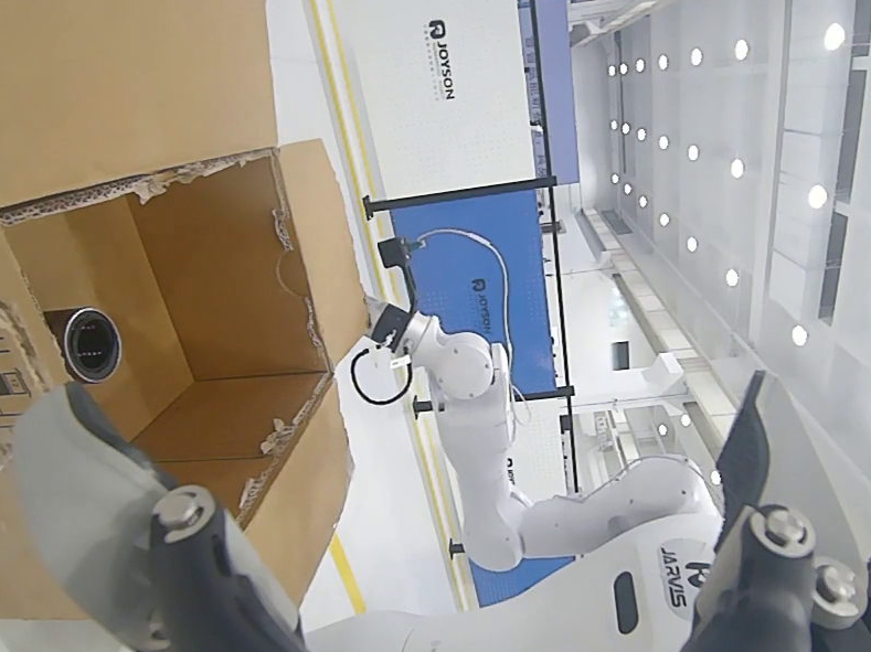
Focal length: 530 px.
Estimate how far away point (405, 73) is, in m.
2.688
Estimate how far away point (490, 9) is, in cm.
253.5
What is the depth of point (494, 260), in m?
3.210
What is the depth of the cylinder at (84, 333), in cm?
34.4
